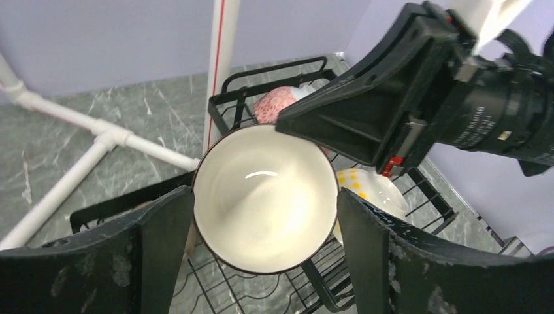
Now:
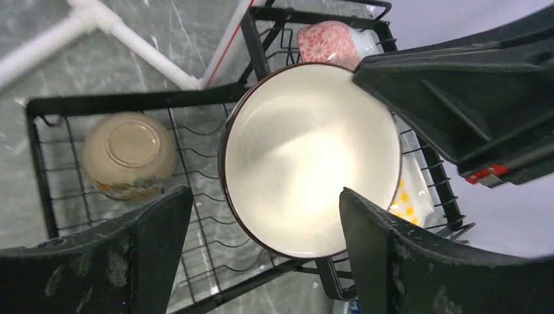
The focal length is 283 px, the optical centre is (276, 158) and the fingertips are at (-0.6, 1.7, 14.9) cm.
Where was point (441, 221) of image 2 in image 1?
[433, 216]
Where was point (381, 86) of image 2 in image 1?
[295, 127]
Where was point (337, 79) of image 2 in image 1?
[266, 132]
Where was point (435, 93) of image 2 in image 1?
[330, 121]
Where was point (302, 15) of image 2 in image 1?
[257, 88]
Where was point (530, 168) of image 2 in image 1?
[412, 152]
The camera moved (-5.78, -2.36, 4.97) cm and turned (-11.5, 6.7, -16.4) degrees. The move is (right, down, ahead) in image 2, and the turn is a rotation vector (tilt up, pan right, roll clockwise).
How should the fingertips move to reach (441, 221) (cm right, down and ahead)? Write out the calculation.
In image 1: (433, 216)
Lens distortion: small
With the camera's turn undone = (433, 216) rotated by (11.5, -6.7, 16.4) degrees = (375, 191)
Disparity in x = 375 - 441 = -66 px
Pixels from centre = 375 - 276 = 99 px
Depth = (focal length * move right - pixels from centre * move ahead) / disparity = (283 * (-5.78) - 99 * 4.97) / (-66) = (-1635.74 - 492.03) / (-66) = -2127.77 / (-66) = 32.2 cm
Right of the camera ≈ 18.9 cm
Down from the camera ≈ 7.2 cm
Offset = (right, down, depth) - fingertips = (18.9, 7.2, 32.2) - (-0.6, 1.7, 14.9) = (19.5, 5.5, 17.3) cm
Between the fingers? no
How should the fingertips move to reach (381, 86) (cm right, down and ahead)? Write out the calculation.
In image 1: (295, 127)
Lens distortion: small
With the camera's turn undone = (295, 127) rotated by (11.5, -6.7, 16.4) degrees = (279, 71)
Disparity in x = 279 - 381 = -102 px
Pixels from centre = 279 - 276 = 3 px
Depth = (focal length * move right - pixels from centre * move ahead) / disparity = (283 * (-5.78) - 3 * 4.97) / (-102) = (-1635.74 - 14.91) / (-102) = -1650.65 / (-102) = 16.2 cm
Right of the camera = (x - centre x) * depth / focal length = (381 - 276) * 16.2 / 283 = 6.0 cm
Down from the camera = (y - centre y) * depth / focal length = (86 - 158) * 16.2 / 283 = -4.1 cm
Offset = (right, down, depth) - fingertips = (6.0, -4.1, 16.2) - (-0.6, 1.7, 14.9) = (6.6, -5.8, 1.3) cm
Between the fingers? no
